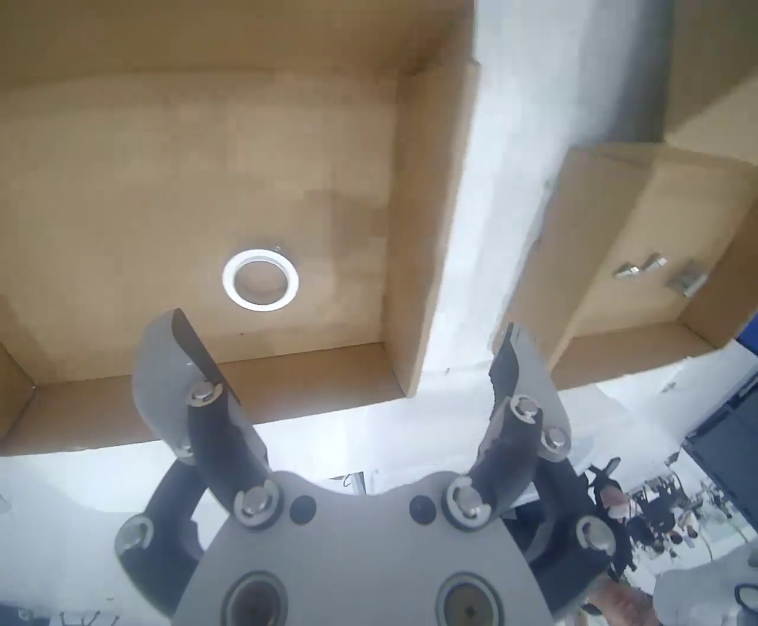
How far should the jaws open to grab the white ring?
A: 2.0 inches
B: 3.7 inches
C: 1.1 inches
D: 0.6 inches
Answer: A
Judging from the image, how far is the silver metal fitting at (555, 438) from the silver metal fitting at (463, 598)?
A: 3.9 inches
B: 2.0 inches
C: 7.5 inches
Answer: B
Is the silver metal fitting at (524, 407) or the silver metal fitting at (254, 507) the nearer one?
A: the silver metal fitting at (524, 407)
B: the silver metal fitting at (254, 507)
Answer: B
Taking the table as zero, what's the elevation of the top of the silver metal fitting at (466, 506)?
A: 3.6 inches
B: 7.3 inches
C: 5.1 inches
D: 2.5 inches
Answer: B
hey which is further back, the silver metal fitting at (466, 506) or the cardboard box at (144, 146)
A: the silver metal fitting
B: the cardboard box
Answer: B
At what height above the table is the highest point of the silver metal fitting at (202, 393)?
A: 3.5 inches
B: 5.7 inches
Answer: B
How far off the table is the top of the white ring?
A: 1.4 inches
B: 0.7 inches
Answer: B
